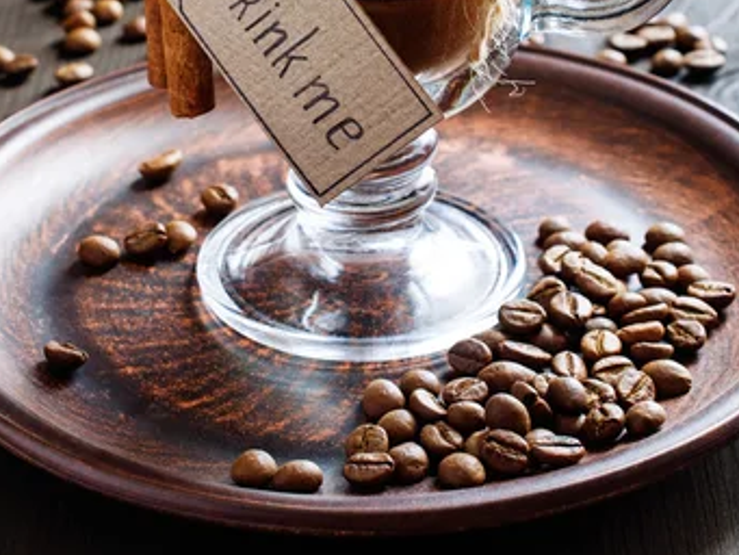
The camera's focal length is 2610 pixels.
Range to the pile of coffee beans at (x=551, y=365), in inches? Approx. 19.4 in
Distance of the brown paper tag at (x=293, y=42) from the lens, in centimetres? Approx. 48.4 cm
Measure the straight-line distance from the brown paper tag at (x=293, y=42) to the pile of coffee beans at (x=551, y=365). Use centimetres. Approx. 7.9 cm
